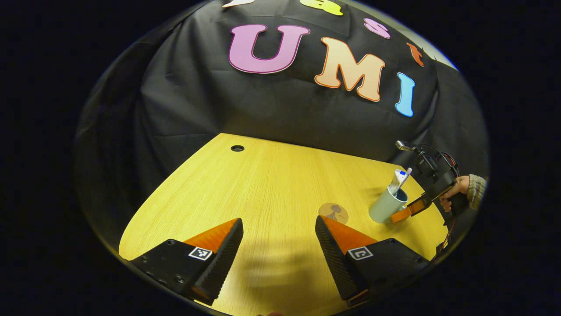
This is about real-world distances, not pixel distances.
Find the distance between the point at (201,254) and the point at (234,125).
=> ~58.2 cm
Is the distance from the camera to the point at (300,75) greater than the distance to the point at (231,207)? (Y/N)
=> Y
Can you tell if the point at (229,112) is closer to the camera than the point at (201,254)? (Y/N)
=> N
Checking: how far is the point at (331,199) from my camera right now?
=> ~35.7 cm
How far into the scene is the point at (234,125), counting from the camera?
=> ~56.5 cm
What's the depth to the point at (342,100)?
=> ~49.3 cm
How long would a straight line from the point at (300,75) to the point at (331,199) be?
=> ~50.6 cm
